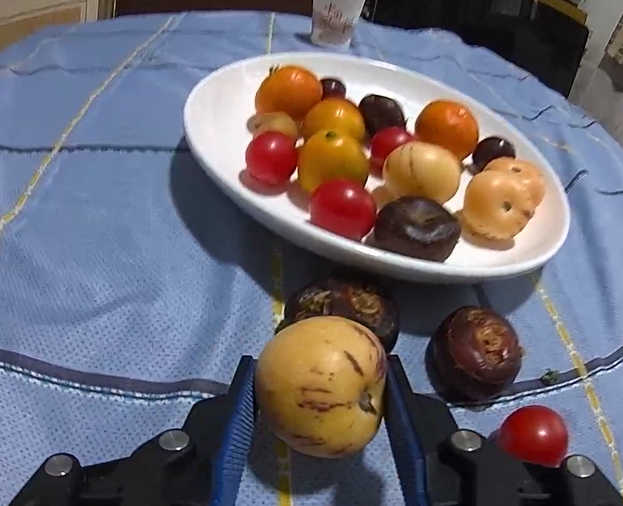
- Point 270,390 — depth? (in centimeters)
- I'd estimate 9.9 centimeters.
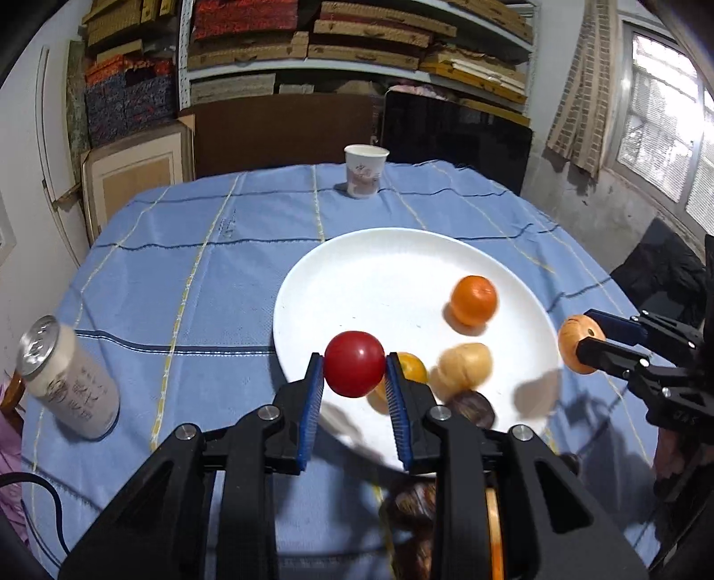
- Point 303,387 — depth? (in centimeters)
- I'd estimate 9.5 centimeters.
